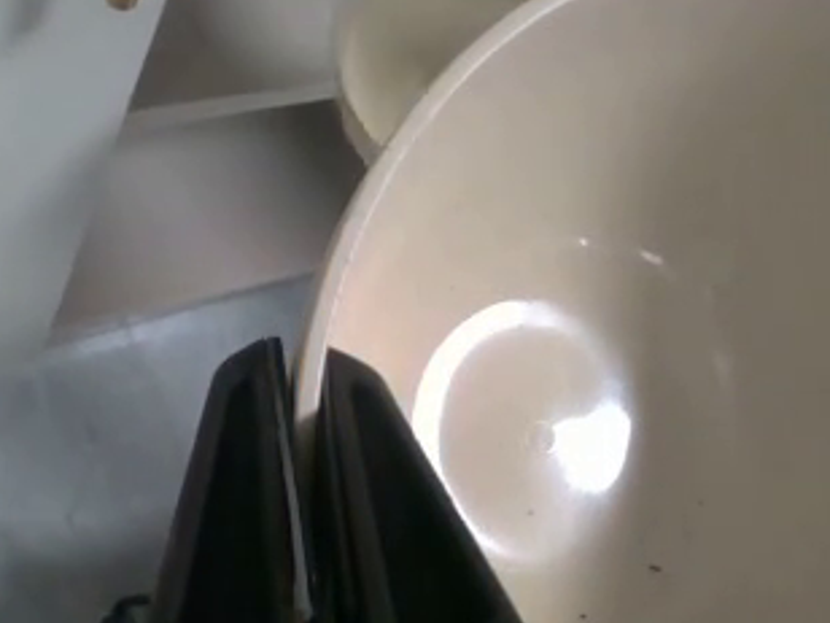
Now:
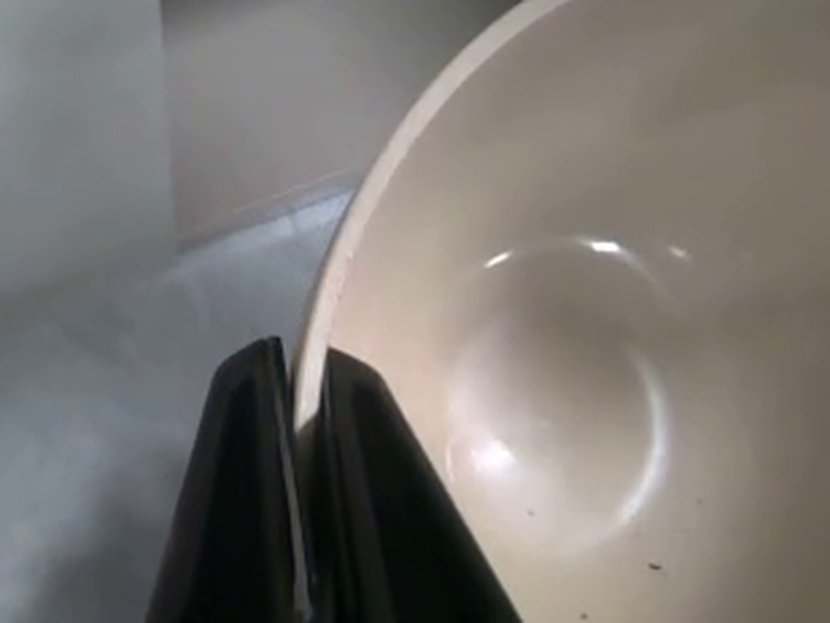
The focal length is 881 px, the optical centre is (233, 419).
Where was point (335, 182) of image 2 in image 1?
[181, 301]
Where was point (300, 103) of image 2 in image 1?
[156, 231]
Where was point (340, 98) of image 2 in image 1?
[190, 231]
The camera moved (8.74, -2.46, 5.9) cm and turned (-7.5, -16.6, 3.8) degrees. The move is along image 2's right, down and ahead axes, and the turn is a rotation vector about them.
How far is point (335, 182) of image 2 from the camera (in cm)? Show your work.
Match in image 1: (181, 301)
Lens distortion: small
Corrected for the turn = (181, 301) rotated by (7.5, 16.6, -3.8) degrees = (430, 171)
Parallax in x = 430 − 335 = 95 px
Pixels from centre = 430 − 233 = 197 px
Depth = (focal length × move right − pixels from centre × move ahead) ÷ parallax = (881 × 8.74 − 197 × 5.9) ÷ 95 = (7699.94 − 1162.3) ÷ 95 = 6537.64 ÷ 95 = 68.8 cm
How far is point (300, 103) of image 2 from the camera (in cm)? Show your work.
Match in image 1: (156, 231)
Lens distortion: small
Corrected for the turn = (156, 231) rotated by (7.5, 16.6, -3.8) degrees = (399, 99)
Parallax in x = 399 − 300 = 99 px
Pixels from centre = 399 − 233 = 166 px
Depth = (focal length × move right − pixels from centre × move ahead) ÷ parallax = (881 × 8.74 − 166 × 5.9) ÷ 99 = (7699.94 − 979.4) ÷ 99 = 6720.54 ÷ 99 = 67.9 cm
